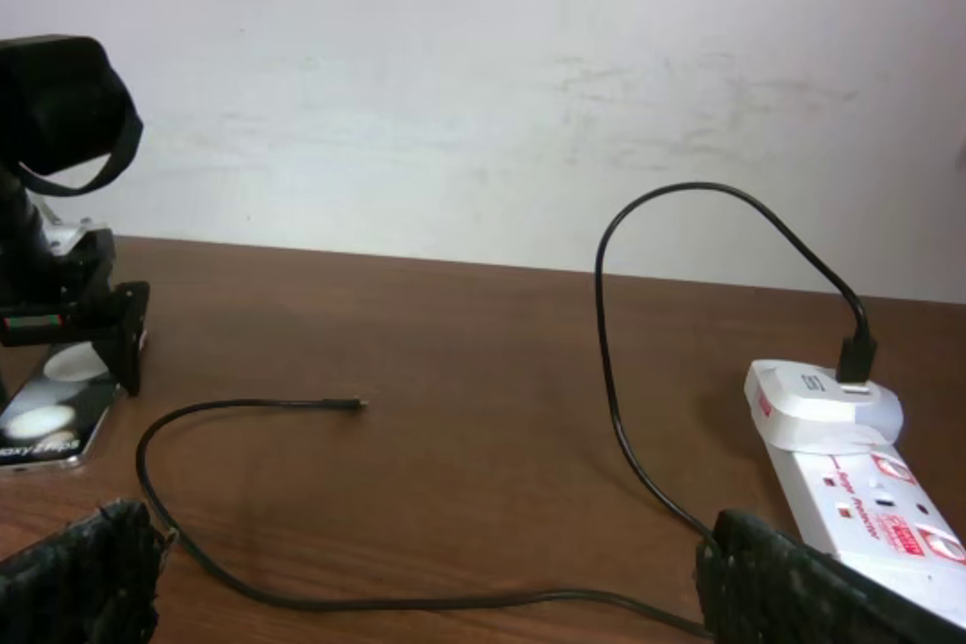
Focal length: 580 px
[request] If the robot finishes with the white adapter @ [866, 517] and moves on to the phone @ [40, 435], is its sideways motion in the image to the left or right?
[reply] left
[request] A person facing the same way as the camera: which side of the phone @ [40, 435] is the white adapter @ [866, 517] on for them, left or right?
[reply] right
